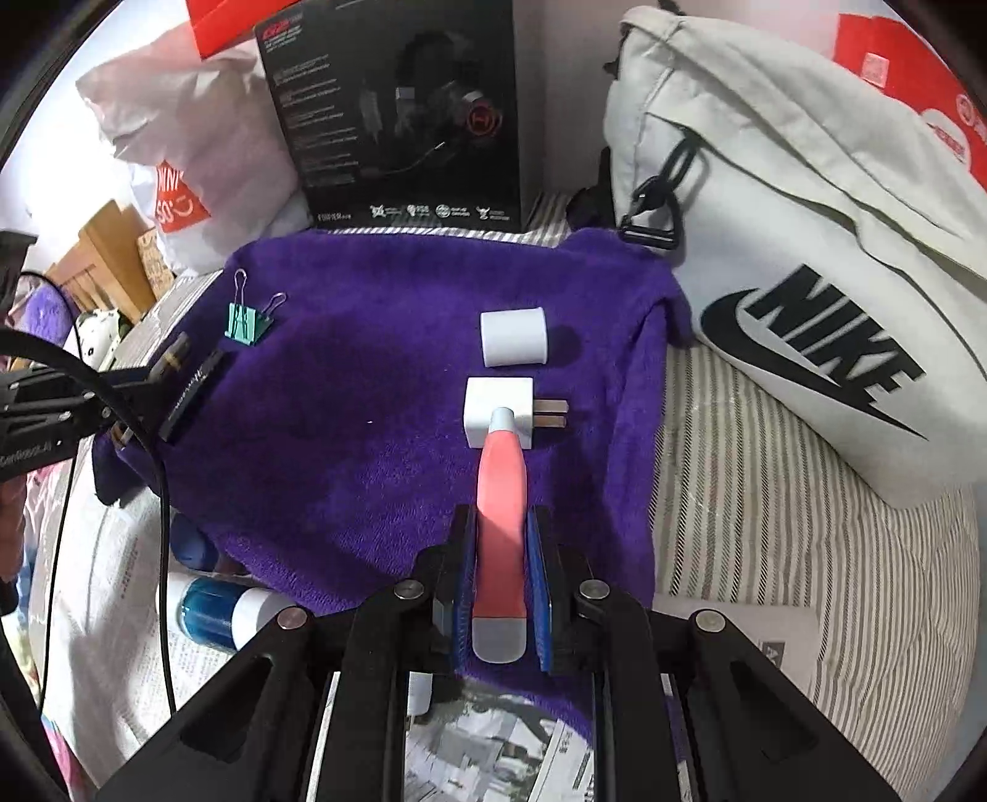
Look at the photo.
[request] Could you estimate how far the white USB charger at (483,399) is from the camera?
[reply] 15.9cm
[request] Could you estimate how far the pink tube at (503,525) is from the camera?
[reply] 11.5cm
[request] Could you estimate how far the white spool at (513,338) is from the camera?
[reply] 18.1cm
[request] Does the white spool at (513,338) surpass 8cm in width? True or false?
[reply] false
